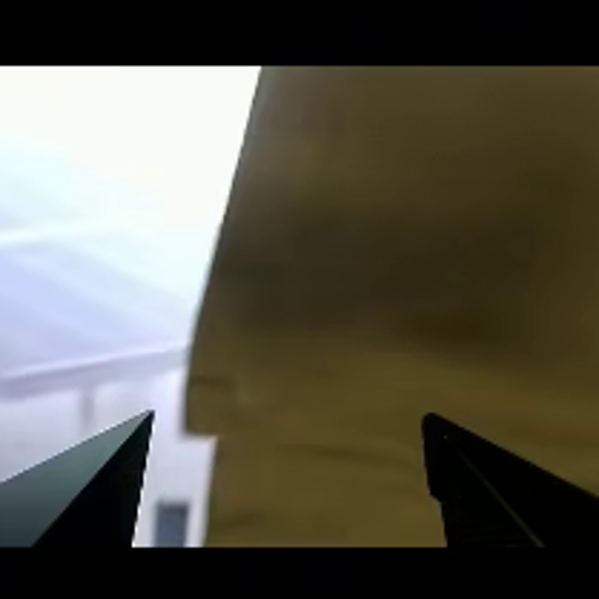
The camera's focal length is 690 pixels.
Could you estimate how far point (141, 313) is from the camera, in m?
It's roughly 0.227 m from the lens.

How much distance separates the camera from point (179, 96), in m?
The depth is 0.194 m.

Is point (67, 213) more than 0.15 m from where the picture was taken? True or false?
True.

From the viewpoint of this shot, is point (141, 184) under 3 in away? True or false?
False.

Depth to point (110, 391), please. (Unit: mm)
Somewhere near 242 mm.

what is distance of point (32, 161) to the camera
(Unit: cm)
The depth is 20.4 cm.

